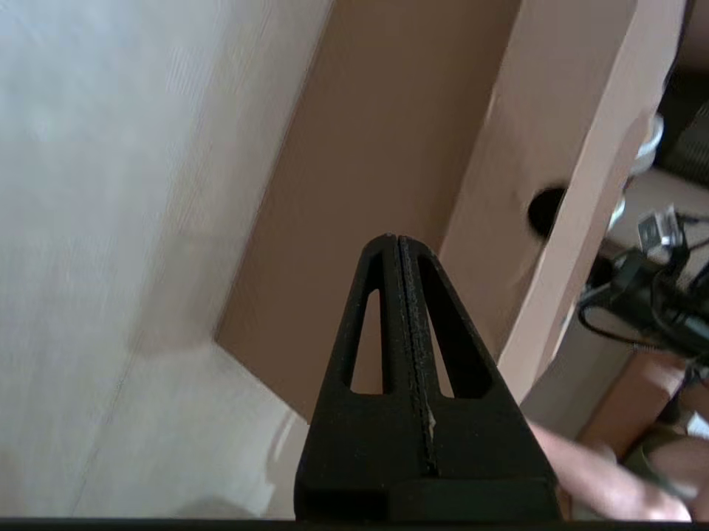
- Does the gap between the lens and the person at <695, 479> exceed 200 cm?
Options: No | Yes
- No
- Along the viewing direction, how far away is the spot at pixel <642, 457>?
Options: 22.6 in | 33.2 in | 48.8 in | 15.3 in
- 48.8 in
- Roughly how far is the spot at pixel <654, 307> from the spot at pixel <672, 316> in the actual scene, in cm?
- 2.0 cm
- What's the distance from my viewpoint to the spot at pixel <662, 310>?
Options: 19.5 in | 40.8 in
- 19.5 in
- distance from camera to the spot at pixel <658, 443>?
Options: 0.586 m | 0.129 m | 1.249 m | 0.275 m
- 1.249 m
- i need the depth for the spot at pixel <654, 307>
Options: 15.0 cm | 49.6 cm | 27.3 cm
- 49.6 cm
